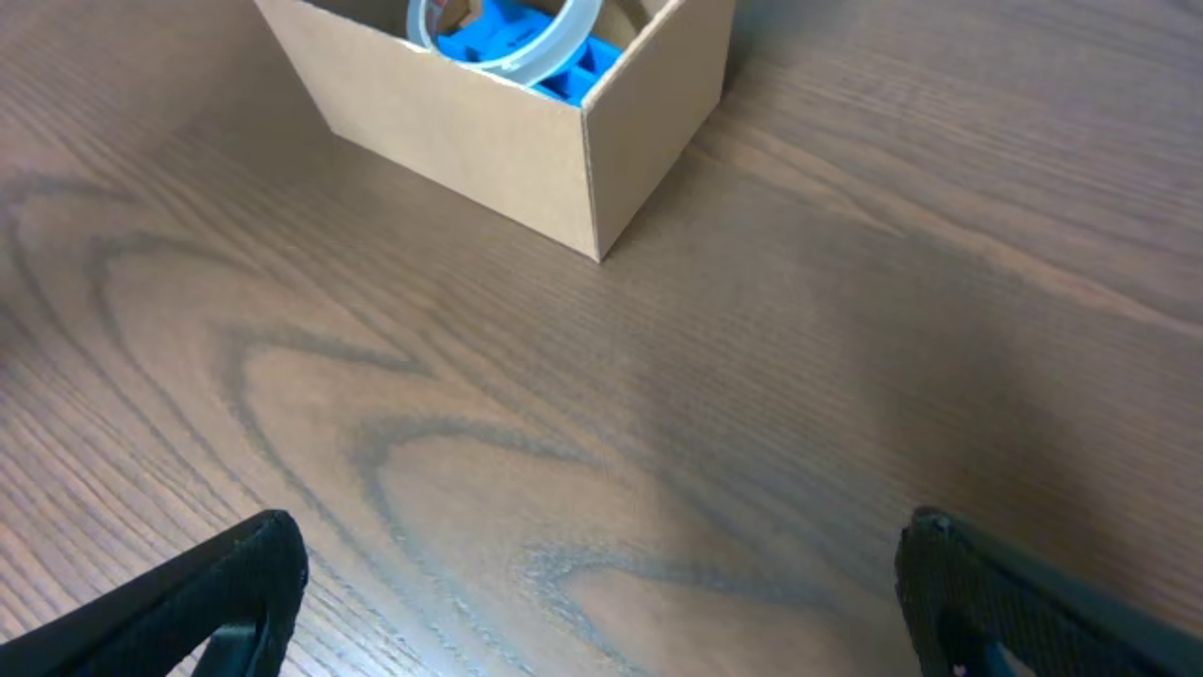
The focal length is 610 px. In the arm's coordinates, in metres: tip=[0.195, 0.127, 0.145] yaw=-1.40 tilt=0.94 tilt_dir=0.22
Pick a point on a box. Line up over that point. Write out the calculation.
Box: pixel (557, 162)
Going straight down, the gripper lands at: (626, 630)
Error right in the picture ≈ -0.024 m
Error up in the picture ≈ 0.176 m
Picture right, in the arm's axes = (cos(yaw), sin(yaw)) = (cos(-1.40), sin(-1.40)) = (0.170, -0.985)
Picture up, in the arm's axes = (-sin(yaw), cos(yaw)) = (0.985, 0.170)
Move = error right × picture right + error up × picture up = -0.024 × (0.170, -0.985) + 0.176 × (0.985, 0.170) = (0.169, 0.054) m
Goal = tip + move = (0.195, 0.127) + (0.169, 0.054) = (0.364, 0.181) m
Length of the move = √(0.169² + 0.054²) = 0.177 m
Lined up before moving (within 0.02 m)? 0.177 ≥ 0.02, so no
